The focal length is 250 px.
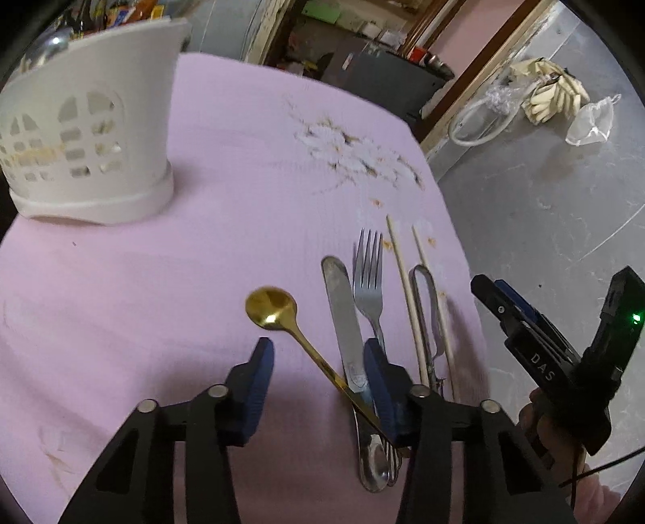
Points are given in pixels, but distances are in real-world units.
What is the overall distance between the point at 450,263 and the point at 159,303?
0.263 meters

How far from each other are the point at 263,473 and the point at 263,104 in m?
0.368

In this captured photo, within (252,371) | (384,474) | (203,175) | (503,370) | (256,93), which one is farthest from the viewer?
(503,370)

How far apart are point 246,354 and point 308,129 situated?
26.9 cm

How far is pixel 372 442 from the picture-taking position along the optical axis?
123mm

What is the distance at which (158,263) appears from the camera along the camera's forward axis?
0.127 meters

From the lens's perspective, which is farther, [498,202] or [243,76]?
[498,202]

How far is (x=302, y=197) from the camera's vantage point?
19.7cm

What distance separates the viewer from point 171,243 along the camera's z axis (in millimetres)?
137

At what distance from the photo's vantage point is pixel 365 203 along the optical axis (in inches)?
8.90

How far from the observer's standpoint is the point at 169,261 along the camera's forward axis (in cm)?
13.1

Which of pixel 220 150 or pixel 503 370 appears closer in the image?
pixel 220 150

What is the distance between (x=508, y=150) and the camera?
22.01 inches

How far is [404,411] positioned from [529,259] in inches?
27.61

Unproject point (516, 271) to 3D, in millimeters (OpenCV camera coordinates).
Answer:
(555, -27, 535)

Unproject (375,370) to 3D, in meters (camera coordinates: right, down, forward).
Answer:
(0.023, 0.036, 0.094)

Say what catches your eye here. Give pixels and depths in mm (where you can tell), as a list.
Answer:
- white holder [93, 133]
- pink tablecloth [161, 282]: 123 mm
- knife [343, 319]: 160 mm
- gold spoon [271, 307]: 139 mm
- fork [368, 278]: 184 mm

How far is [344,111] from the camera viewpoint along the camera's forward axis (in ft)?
1.102
